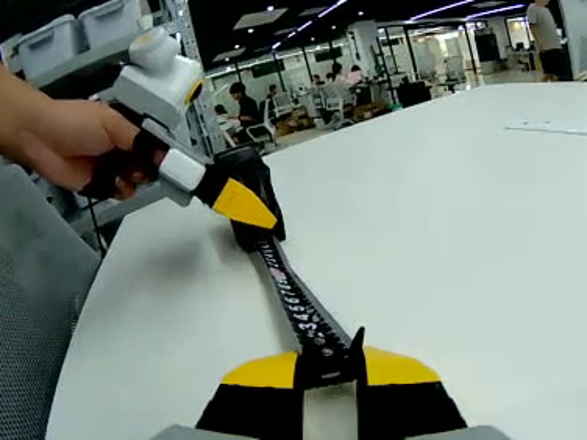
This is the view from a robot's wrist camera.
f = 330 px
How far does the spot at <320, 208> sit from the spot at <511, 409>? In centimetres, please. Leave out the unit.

26.2

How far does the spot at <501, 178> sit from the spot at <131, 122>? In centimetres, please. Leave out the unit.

32.8

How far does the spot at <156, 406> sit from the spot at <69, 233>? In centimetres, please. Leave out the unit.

33.9

